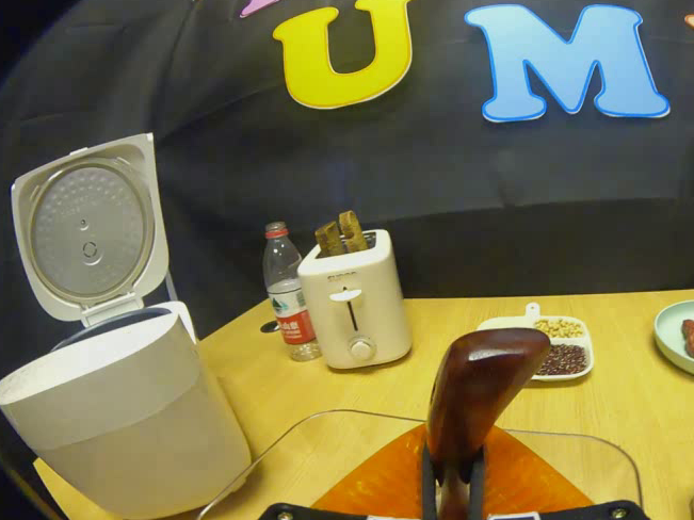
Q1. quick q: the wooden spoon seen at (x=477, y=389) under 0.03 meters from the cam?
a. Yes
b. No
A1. b

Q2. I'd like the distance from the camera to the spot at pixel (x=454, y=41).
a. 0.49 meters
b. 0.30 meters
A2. a

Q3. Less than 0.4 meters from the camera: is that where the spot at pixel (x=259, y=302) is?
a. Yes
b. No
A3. b

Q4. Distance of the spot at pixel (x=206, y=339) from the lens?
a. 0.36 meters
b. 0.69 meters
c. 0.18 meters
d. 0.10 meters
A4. b

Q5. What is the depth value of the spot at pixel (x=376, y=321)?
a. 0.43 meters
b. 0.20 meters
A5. a

